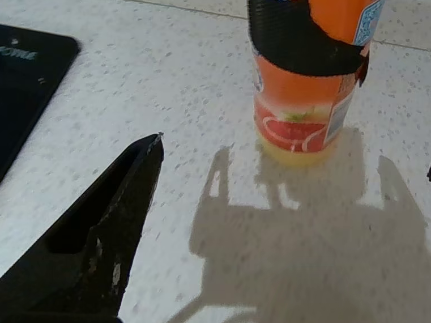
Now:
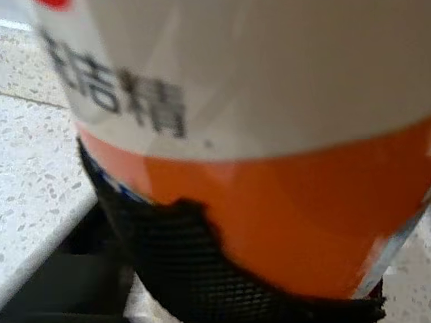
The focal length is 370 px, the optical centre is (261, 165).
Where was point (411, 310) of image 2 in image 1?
[392, 116]
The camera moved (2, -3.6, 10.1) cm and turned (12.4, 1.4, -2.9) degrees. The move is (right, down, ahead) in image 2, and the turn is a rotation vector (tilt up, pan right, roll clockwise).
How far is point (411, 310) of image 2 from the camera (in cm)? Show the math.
Match in image 1: (392, 116)
Lens distortion: small
Corrected for the turn = (392, 116) rotated by (-12.4, -1.4, 2.9) degrees = (382, 203)
Parallax in y = 203 − 310 = -107 px
Pixels from centre = 203 − 165 = 38 px
Depth = (focal length × move down − pixels from centre × move ahead) ÷ parallax = (370 × (-3.6) − 38 × 10.1) ÷ (-107) = (-1332 − 383.8) ÷ (-107) = -1715.8 ÷ (-107) = 16.0 cm
